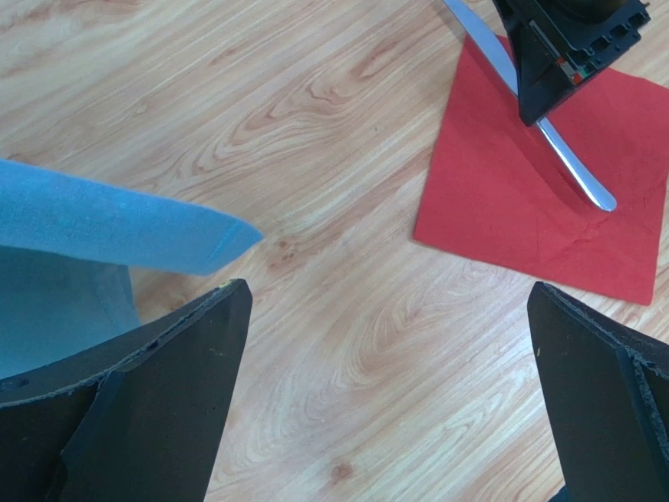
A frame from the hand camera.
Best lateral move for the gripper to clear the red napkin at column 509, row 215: left.
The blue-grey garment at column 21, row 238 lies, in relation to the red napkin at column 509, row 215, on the left side of it in the image.
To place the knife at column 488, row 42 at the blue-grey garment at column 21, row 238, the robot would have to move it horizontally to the left in the image.
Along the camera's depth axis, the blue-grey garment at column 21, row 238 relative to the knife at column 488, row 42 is closer.
